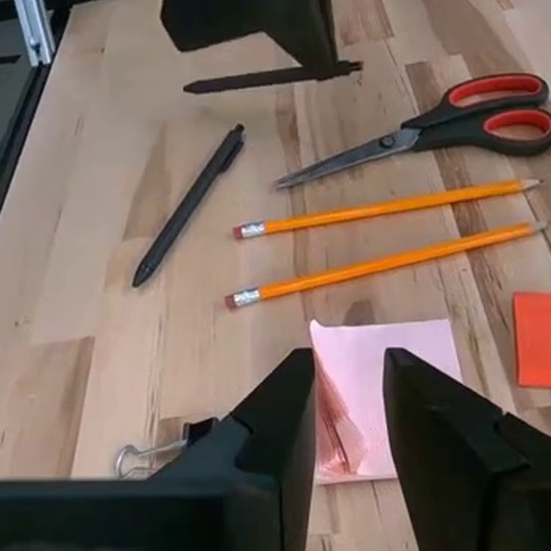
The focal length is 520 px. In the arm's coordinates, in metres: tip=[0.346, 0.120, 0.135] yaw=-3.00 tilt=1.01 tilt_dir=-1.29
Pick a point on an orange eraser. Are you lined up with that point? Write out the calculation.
Orange eraser: at (537, 325)
Where the gripper would land if lowered vertically: (403, 515)
Gap right in the picture ≈ 0.076 m
Gap up in the picture ≈ 0.084 m
Picture right, in the arm's axes = (cos(yaw), sin(yaw)) = (cos(-3.00), sin(-3.00)) = (-0.990, -0.141)
Picture up, in the arm's axes = (-sin(yaw), cos(yaw)) = (0.141, -0.990)
Move = gap right × picture right + gap up × picture up = 0.076 × (-0.990, -0.141) + 0.084 × (0.141, -0.990) = (-0.063, -0.094) m
Target = tip + move = (0.346, 0.120) + (-0.063, -0.094) = (0.283, 0.026) m
Length of the move = √((-0.063)² + (-0.094)²) = 0.113 m
Lined up (within 0.02 m)? 0.113 ≥ 0.02, so no
